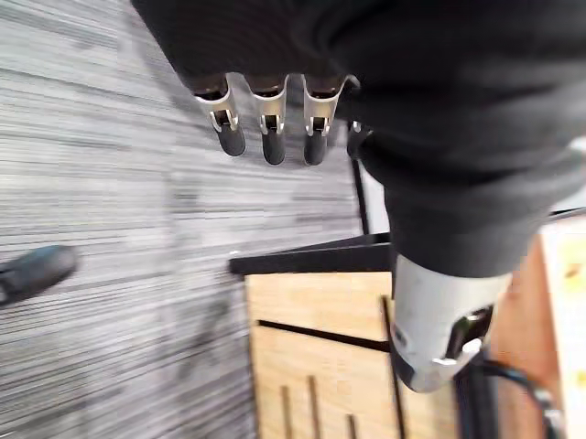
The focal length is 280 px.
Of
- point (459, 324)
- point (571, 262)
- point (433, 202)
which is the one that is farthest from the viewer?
point (571, 262)

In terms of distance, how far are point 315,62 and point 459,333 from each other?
10.0cm

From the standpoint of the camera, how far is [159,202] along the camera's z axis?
1.890 feet

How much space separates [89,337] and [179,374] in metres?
0.180

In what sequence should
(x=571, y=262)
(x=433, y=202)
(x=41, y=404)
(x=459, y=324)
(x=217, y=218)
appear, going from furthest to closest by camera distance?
1. (x=217, y=218)
2. (x=41, y=404)
3. (x=571, y=262)
4. (x=459, y=324)
5. (x=433, y=202)

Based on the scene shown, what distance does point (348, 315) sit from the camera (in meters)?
0.457

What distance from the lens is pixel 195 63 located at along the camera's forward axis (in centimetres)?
8.5

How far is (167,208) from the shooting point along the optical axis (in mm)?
584

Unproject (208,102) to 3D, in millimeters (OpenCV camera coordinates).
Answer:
(-45, -61, 134)

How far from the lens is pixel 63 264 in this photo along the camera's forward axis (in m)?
0.456

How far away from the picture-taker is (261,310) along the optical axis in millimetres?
642

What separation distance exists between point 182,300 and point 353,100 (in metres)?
0.600

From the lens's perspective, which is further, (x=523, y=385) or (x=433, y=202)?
(x=523, y=385)

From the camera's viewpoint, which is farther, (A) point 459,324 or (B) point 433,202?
(A) point 459,324

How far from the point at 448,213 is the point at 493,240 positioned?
12mm

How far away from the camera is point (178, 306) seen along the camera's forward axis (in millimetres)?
572

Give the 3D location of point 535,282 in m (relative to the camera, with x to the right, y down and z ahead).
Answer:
(0.241, 0.056, 0.283)

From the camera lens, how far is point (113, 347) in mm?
501

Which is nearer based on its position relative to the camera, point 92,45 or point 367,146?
point 367,146

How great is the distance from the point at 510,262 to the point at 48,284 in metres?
0.597

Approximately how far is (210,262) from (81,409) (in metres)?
0.327

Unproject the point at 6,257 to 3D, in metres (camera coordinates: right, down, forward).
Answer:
(-0.449, 0.046, 0.417)

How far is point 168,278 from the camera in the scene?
22.35 inches
